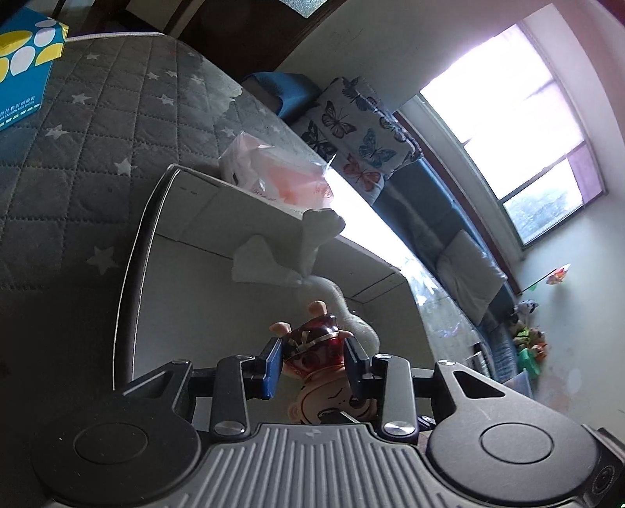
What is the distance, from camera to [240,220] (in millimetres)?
202

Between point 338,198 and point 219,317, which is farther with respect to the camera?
point 338,198

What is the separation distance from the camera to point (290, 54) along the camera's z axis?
1.480 m

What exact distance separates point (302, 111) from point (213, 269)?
4.621ft

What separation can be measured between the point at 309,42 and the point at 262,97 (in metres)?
0.892

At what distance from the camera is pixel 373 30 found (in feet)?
4.219

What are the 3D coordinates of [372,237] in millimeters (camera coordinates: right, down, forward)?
(99, -65, 491)

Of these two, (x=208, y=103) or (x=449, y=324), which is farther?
(x=449, y=324)

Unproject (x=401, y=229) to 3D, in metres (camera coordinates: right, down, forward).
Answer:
(0.530, -0.279, 1.708)

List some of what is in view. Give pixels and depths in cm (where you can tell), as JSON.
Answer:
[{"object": "blue tissue box", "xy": [24, 67]}, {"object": "dark-red figurine", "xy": [317, 344], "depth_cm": 14.7}, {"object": "pink-and-white plastic packet", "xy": [281, 176], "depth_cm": 26.3}]

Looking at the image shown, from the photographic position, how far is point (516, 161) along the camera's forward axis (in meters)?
2.108

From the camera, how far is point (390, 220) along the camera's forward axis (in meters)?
1.657

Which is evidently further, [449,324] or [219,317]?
[449,324]

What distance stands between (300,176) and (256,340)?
6.49 inches

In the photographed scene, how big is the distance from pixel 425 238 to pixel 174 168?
1.903m

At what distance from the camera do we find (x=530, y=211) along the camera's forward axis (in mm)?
2324

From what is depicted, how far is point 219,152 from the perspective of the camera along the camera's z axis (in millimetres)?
310

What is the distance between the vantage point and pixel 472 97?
1.904 metres
